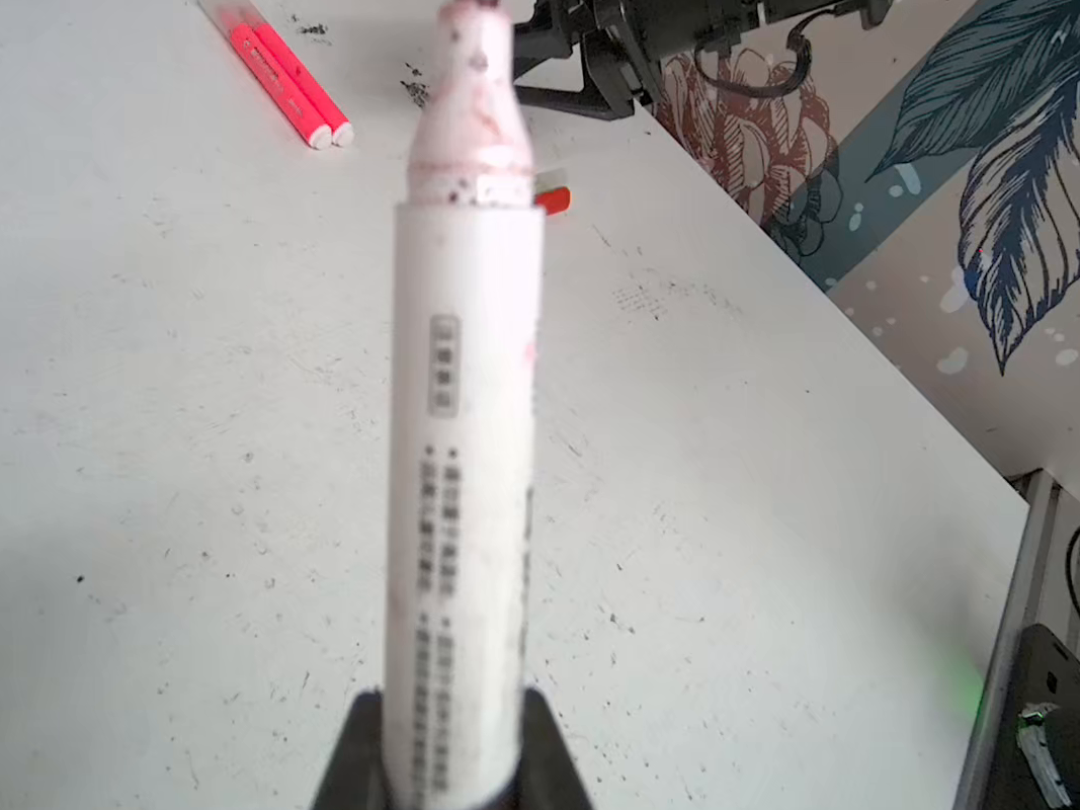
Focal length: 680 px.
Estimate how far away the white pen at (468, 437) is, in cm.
6.3
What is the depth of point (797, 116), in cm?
64.8
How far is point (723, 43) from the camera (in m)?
0.34
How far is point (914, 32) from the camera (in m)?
0.57
